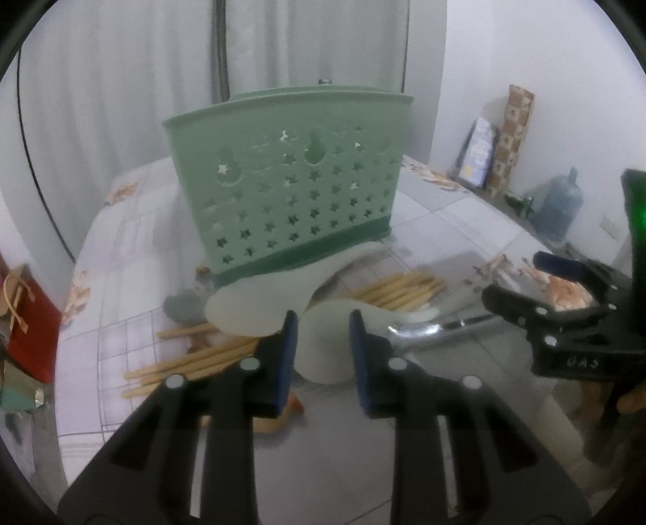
Comparing the spot at column 225, row 181 and the spot at column 393, row 310, the smaller distance from the camera belongs to the spot at column 225, row 181.
The distance between the lens and the spot at column 253, row 337 is 15.5 centimetres.
In this image, the depth of the spot at column 439, row 164 is roughly 139.9 centimetres.
In camera coordinates, the spot at column 326, row 267 has a depth of 19.3 centimetres.
Depth comparison of the spot at column 411, row 199 and the spot at column 440, row 357: the farther is the spot at column 411, row 199.
As the crow flies, the spot at column 411, row 199 to the spot at column 440, row 357 is 20.6 centimetres.
A string stretched from the spot at column 393, row 310 to the spot at column 326, row 267 would measure 6.1 centimetres.
